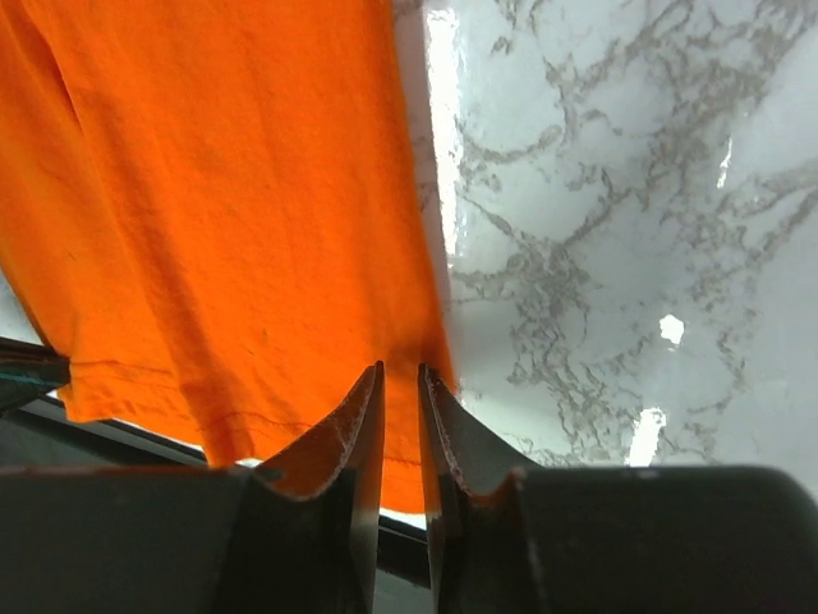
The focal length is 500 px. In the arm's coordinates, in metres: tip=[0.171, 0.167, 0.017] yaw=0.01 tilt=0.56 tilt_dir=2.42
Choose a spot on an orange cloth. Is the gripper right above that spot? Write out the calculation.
Orange cloth: pixel (211, 233)
Going straight down, the gripper lands at: (407, 368)
Gap right in the image ~ -0.069 m
Gap up in the image ~ 0.035 m
Image right, in the arm's axes = (cos(yaw), sin(yaw)) = (cos(0.01), sin(0.01)) = (1.000, 0.010)
Image up, in the arm's axes = (-sin(yaw), cos(yaw)) = (-0.010, 1.000)
Move = gap right * image right + gap up * image up = -0.069 * (1.000, 0.010) + 0.035 * (-0.010, 1.000) = (-0.069, 0.034) m
Target = tip + move = (0.171, 0.167) + (-0.069, 0.034) = (0.102, 0.201) m
Length of the move = sqrt((-0.069)**2 + 0.034**2) = 0.077 m
Lined up (within 0.02 m)? 0.077 >= 0.02, so no
